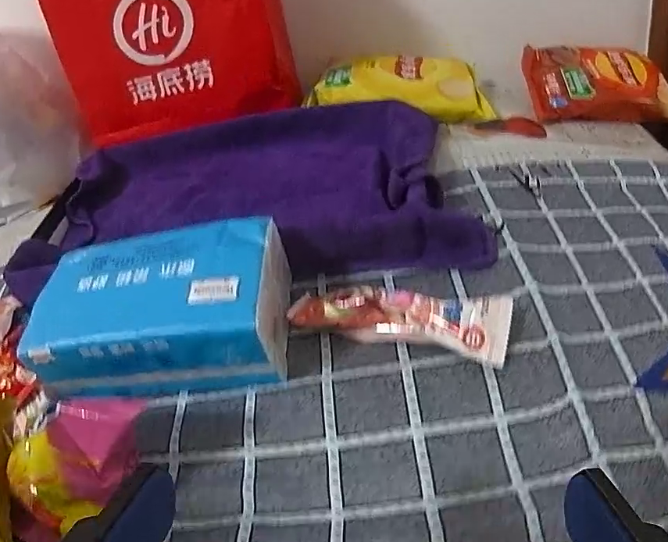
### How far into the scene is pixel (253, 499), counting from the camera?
Approx. 8.1 in.

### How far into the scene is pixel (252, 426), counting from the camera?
Approx. 9.3 in.

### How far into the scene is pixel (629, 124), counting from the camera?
Approx. 17.5 in.

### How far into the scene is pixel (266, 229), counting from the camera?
Approx. 10.5 in.

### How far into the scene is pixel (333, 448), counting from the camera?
Approx. 8.7 in.

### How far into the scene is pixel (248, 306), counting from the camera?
Approx. 8.8 in.

